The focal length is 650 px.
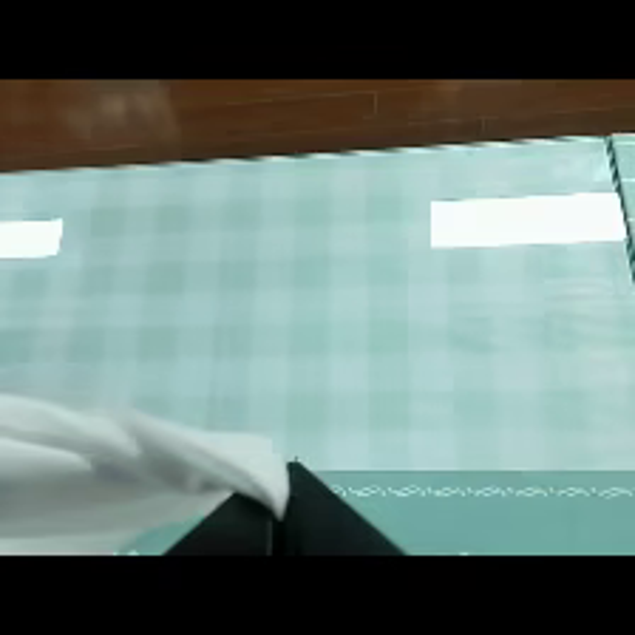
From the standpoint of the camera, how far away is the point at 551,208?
0.697 metres

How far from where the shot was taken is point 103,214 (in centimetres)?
76.0

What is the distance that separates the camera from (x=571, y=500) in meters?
0.567

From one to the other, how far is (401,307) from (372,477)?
0.591 feet

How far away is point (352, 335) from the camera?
65.7 cm

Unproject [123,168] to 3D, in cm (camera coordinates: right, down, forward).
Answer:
(-18.3, -22.4, 78.6)

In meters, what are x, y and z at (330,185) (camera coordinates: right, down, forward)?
(0.063, -0.193, 0.743)

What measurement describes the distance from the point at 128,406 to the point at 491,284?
388mm

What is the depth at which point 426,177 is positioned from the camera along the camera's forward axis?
0.732 m

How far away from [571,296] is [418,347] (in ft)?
0.533

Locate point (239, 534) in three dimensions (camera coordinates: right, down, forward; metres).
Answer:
(-0.008, 0.039, 0.141)

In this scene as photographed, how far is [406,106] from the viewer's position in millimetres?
785

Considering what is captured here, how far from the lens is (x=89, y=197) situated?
2.536ft

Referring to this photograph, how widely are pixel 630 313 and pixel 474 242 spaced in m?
0.165

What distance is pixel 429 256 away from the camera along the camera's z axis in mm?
688

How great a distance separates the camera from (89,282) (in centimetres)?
72.2

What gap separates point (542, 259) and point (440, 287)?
4.31 inches

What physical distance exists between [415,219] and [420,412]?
22.4 cm
